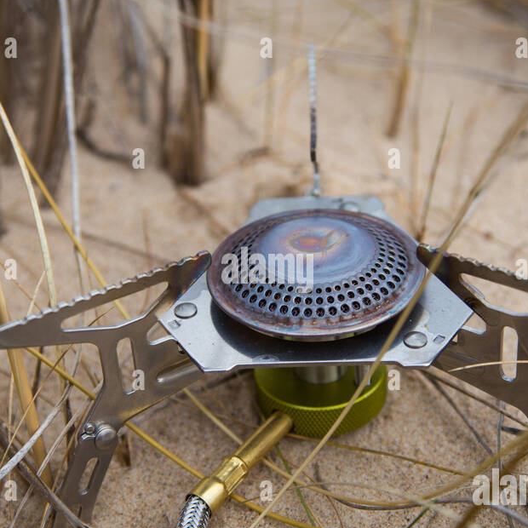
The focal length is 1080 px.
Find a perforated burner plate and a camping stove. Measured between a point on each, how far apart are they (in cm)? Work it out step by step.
Perforated burner plate: pixel (315, 273), depth ~ 26.4 cm
Camping stove: pixel (315, 329), depth ~ 25.6 cm
Gap across the image ~ 1.3 cm
Depth gap = 26.4 - 25.6 = 0.8 cm
Total distance = sqrt(gap across the image**2 + depth gap**2) = sqrt(1.3**2 + 0.8**2) = 1.5 cm
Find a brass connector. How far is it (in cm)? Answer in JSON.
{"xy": [242, 462], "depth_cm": 27.6}
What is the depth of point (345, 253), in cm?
26.9
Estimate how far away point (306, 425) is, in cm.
29.2
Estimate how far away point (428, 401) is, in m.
0.314
